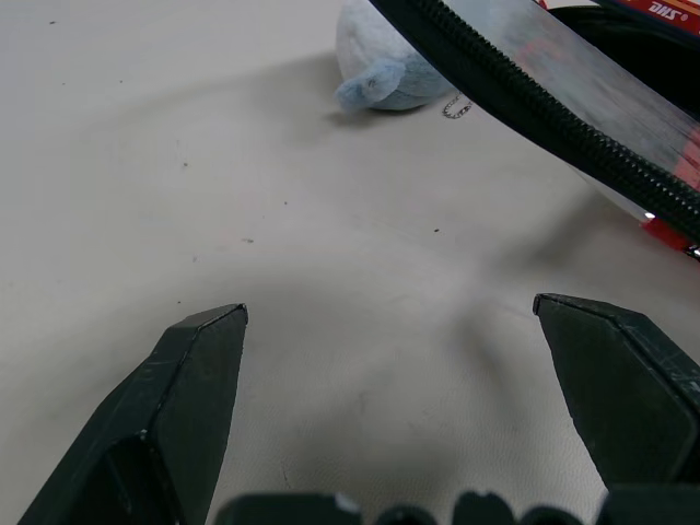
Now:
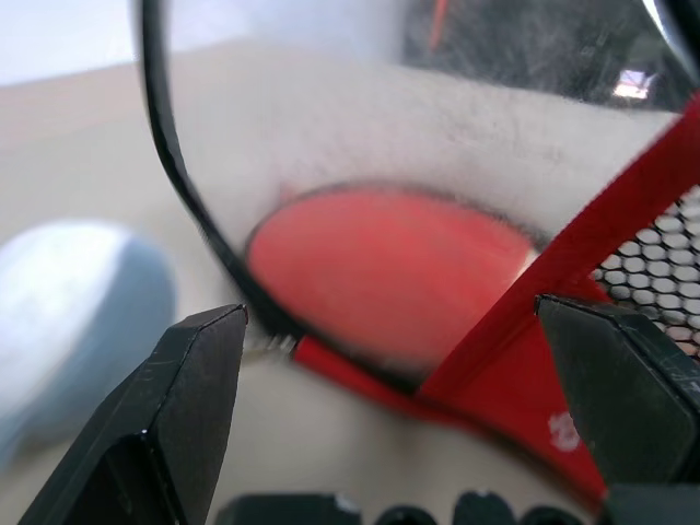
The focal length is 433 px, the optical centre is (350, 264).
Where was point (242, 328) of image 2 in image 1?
on the gripper
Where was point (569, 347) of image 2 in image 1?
on the gripper
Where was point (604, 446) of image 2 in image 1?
on the gripper
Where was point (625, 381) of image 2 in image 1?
on the gripper
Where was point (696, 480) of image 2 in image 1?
on the gripper
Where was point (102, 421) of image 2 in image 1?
on the gripper
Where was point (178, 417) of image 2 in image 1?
on the gripper
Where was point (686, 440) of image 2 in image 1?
on the gripper
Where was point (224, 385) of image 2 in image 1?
on the gripper
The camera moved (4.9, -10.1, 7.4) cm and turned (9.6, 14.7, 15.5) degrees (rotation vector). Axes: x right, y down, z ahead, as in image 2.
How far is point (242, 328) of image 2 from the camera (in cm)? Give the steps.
Same point in image 1: it moves with the camera, so can't triangulate
Depth by eye ≈ 10.4 cm
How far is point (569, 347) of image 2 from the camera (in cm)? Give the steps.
Same point in image 1: it moves with the camera, so can't triangulate
Depth by eye ≈ 9.0 cm
